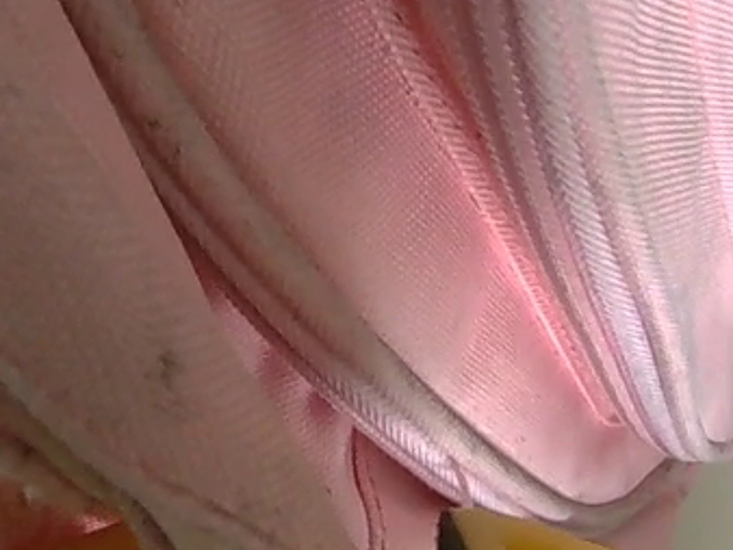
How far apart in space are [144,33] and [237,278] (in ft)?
0.082

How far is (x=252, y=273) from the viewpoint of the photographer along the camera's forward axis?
83 millimetres

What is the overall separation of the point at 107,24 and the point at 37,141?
13 mm

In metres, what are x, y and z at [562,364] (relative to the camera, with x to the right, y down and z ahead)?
(0.028, 0.013, 0.126)

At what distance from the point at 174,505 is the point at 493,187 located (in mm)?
54

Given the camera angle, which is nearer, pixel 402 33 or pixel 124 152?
pixel 124 152

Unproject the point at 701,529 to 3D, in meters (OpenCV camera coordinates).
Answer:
(0.217, 0.165, 0.579)

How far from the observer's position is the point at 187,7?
0.071 m

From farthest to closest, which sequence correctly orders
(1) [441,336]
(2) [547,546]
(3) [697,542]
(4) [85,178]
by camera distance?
1. (3) [697,542]
2. (1) [441,336]
3. (2) [547,546]
4. (4) [85,178]

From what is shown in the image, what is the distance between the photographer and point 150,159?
7.3 centimetres

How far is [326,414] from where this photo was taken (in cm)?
9.6

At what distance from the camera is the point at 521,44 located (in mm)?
87

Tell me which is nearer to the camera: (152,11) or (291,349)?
(152,11)

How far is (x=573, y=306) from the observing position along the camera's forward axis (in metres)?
0.116

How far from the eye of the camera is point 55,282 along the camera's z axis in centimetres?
6.2

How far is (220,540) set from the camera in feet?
0.227

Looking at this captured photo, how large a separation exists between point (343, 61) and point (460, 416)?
0.048 m

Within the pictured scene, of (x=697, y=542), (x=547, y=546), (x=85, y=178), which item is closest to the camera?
(x=85, y=178)

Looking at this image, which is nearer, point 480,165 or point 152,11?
point 152,11

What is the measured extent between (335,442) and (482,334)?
2.5 cm

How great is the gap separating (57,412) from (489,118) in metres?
0.055

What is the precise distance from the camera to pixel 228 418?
6.9cm

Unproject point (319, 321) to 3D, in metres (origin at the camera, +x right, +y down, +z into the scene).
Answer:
(-0.005, 0.005, 0.089)
